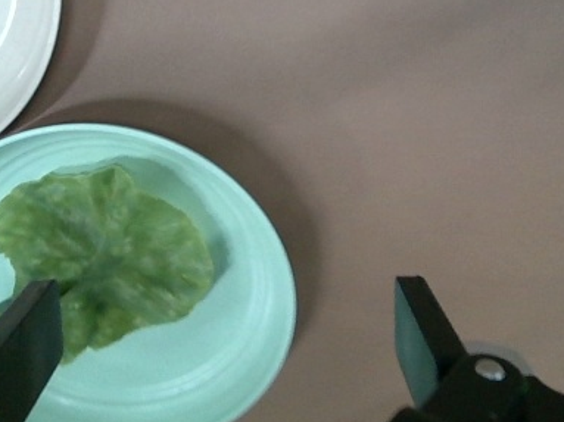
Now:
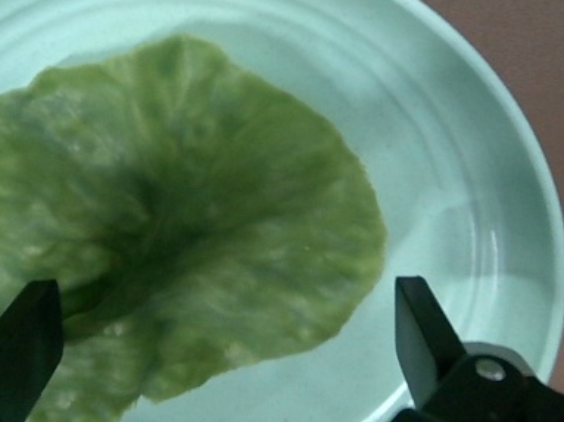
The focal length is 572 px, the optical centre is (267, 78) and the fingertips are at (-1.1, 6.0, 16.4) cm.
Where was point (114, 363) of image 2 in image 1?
[74, 325]
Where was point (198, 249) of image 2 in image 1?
[120, 267]
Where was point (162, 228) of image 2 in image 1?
[102, 255]
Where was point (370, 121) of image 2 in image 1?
[206, 208]
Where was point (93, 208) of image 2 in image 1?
[68, 242]
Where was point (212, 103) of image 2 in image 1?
[126, 201]
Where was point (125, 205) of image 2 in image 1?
[84, 242]
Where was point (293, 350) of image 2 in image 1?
[166, 321]
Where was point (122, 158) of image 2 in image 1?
[84, 219]
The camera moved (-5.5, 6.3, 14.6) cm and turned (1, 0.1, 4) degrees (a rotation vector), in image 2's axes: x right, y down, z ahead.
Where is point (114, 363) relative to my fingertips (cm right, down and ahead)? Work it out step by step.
In image 1: (74, 325)
Lens distortion: small, but there's too little parallax to triangulate reliably
Depth by eye ≈ 14.8 cm
Right of the camera = (x − centre x) × depth / focal length = (114 − 267) × 14.8 / 572 = -4.0 cm
Down from the camera = (y − centre y) × depth / focal length = (363 − 78) × 14.8 / 572 = 7.4 cm
From the fingertips = (right, down, depth) − fingertips = (-4.0, 7.4, 14.8) − (-1.1, 6.0, 16.4) = (-2.9, 1.4, -1.6) cm
Between the fingers? maybe
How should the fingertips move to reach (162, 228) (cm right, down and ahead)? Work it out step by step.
In image 1: (102, 255)
Lens distortion: too large to triangulate
Depth by eye ≈ 15.0 cm
Right of the camera = (x − centre x) × depth / focal length = (162 − 267) × 15.0 / 572 = -2.8 cm
Down from the camera = (y − centre y) × depth / focal length = (228 − 78) × 15.0 / 572 = 3.9 cm
From the fingertips = (right, down, depth) − fingertips = (-2.8, 3.9, 15.0) − (-1.1, 6.0, 16.4) = (-1.7, -2.1, -1.4) cm
Between the fingers? no
